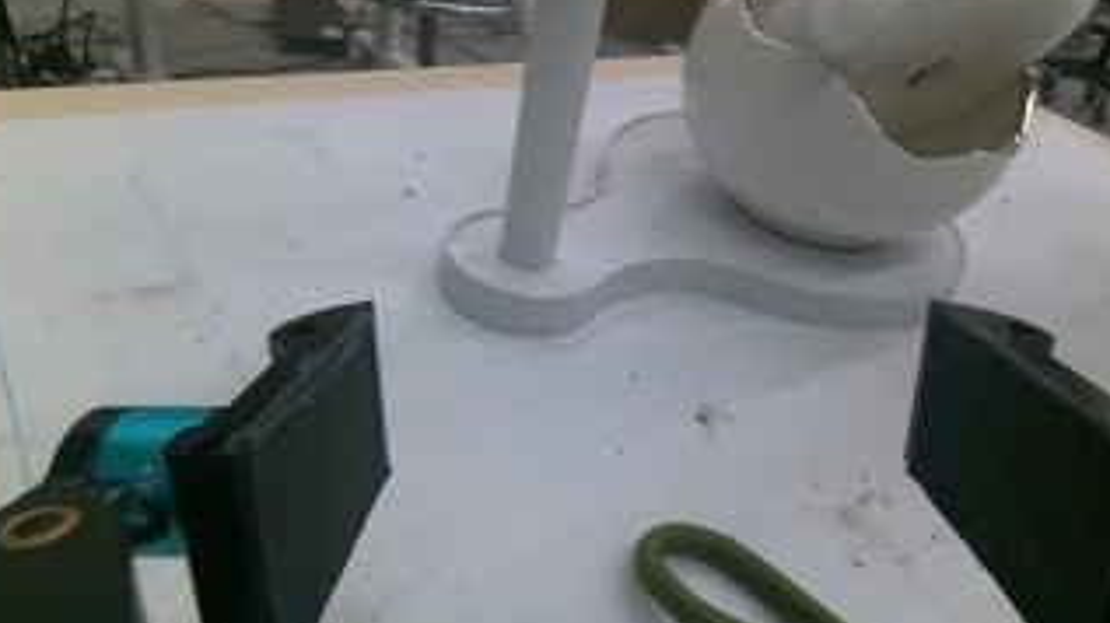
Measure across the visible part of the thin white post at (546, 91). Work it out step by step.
Physical size ≈ 1.8 cm
Edges: (525, 88), (583, 98)
Size in pixels = √((583 − 525)² + (98 − 88)²) = 59 px
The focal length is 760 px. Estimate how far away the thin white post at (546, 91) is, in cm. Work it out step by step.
Depth = focal length × physical size ÷ size in pixels = 760 × 1.8 ÷ 59 = 23.2 cm
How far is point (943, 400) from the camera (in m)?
0.097
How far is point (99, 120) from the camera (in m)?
0.305
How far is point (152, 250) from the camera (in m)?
0.248
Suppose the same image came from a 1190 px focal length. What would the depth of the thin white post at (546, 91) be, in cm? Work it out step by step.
Depth = focal length × physical size ÷ size in pixels = 1190 × 1.8 ÷ 59 = 36.3 cm
